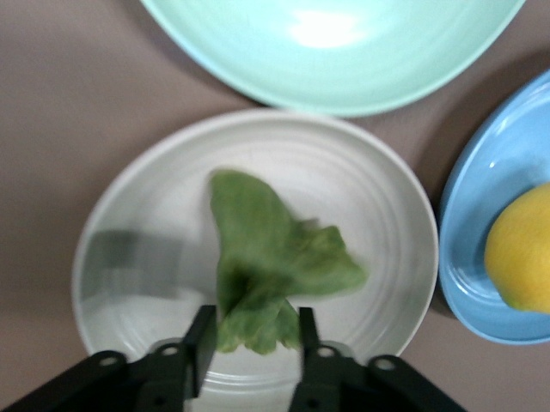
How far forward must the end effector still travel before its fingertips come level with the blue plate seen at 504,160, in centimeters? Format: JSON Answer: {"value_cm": 4.6}
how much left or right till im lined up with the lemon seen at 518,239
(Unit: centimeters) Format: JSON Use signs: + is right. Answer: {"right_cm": 14.9}
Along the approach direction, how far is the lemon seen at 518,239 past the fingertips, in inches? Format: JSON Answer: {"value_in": 1.2}
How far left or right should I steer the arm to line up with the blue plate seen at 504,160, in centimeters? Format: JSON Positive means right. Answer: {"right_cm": 15.0}
